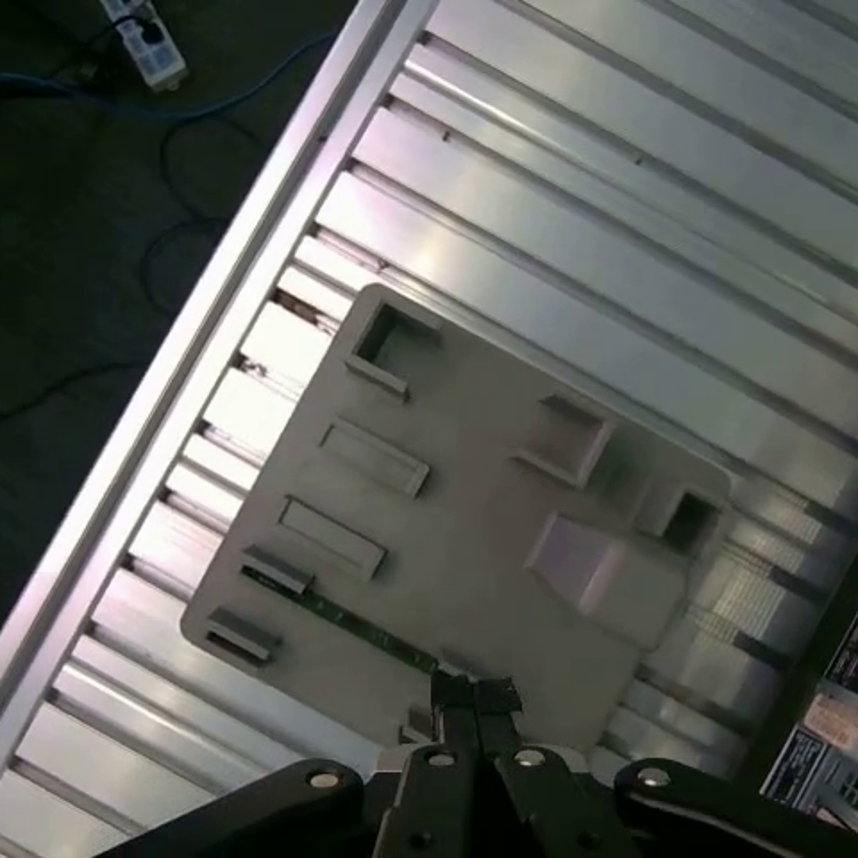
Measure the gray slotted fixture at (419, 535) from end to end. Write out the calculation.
Actual span ≈ 21.6 cm
Edges: (272, 455), (641, 656)
Span in pixels = sqrt((641 - 272)^2 + (656 - 455)^2) = 420 px
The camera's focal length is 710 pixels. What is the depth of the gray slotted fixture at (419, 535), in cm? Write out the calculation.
Depth = focal length * actual span / span in pixels = 710 * 21.6 / 420 = 36.5 cm
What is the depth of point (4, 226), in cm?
117.6
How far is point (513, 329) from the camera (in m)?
0.37
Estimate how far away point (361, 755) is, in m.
0.36
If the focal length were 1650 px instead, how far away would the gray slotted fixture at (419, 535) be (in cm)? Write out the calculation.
Depth = focal length * actual span / span in pixels = 1650 * 21.6 / 420 = 84.9 cm
